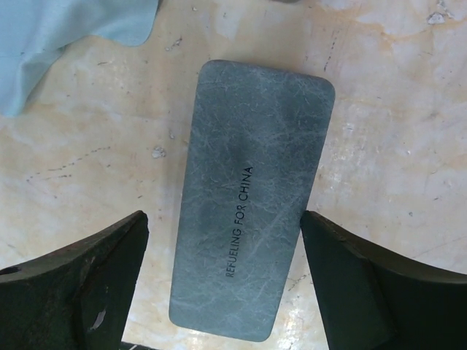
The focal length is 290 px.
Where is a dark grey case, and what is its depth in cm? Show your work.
Position in the image: (252, 197)
Endpoints: (183, 189), (302, 213)
Apparent size = √((302 - 183)² + (213 - 189)²) = 121 px
True size ≈ 6.3 cm
Depth = focal length × true size / apparent size = 290 × 6.3 / 121 = 15.1 cm
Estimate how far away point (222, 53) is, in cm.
16.1
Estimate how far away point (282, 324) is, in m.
0.213
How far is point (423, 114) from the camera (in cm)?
16.1
